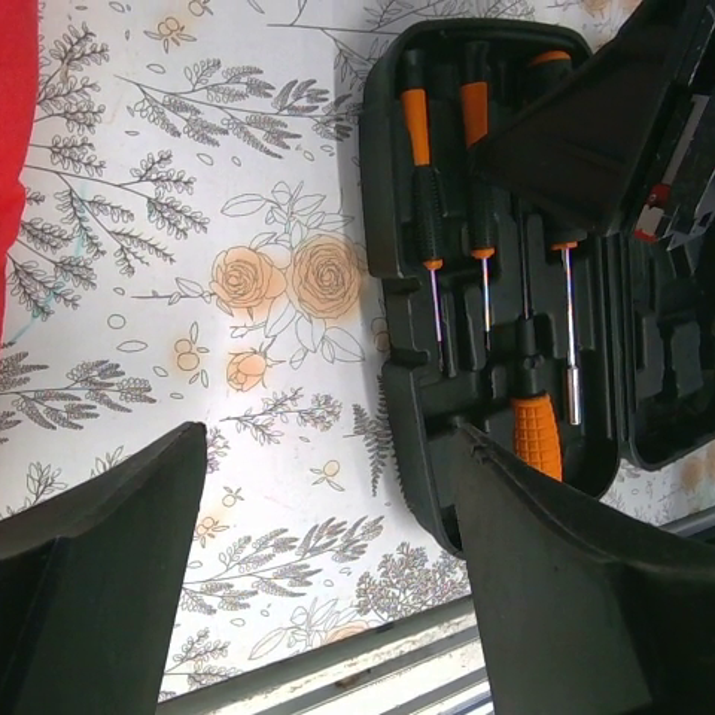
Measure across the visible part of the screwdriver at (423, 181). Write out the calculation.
True span ≈ 14.2 cm
Edge pixels: (410, 49), (442, 371)
Span in the image = √((442 − 410)² + (371 − 49)²) = 324 px
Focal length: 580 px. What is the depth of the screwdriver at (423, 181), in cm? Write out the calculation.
Depth = focal length × true span / span in the image = 580 × 14.2 / 324 = 25.4 cm
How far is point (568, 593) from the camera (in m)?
0.076
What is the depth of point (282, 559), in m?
0.269
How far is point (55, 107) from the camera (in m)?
0.205
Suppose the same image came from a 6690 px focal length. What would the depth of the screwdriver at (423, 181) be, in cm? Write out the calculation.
Depth = focal length × true span / span in the image = 6690 × 14.2 / 324 = 293.2 cm
